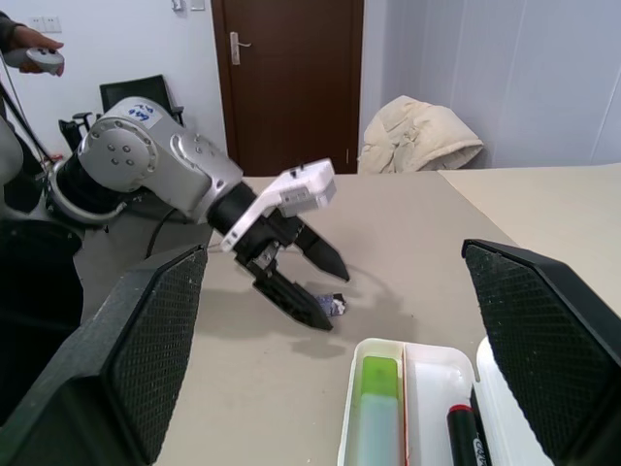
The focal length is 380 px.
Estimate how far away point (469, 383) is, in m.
0.28
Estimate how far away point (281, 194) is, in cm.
28.8
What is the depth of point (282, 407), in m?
0.27
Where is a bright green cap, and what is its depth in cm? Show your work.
Pixel: (380, 379)
Opposite edges: (362, 377), (397, 377)
Size in the image = 397 - 362 = 35 px
Physical size ≈ 2.5 cm
Depth = focal length × physical size / size in the image = 380 × 2.5 / 35 = 27.1 cm
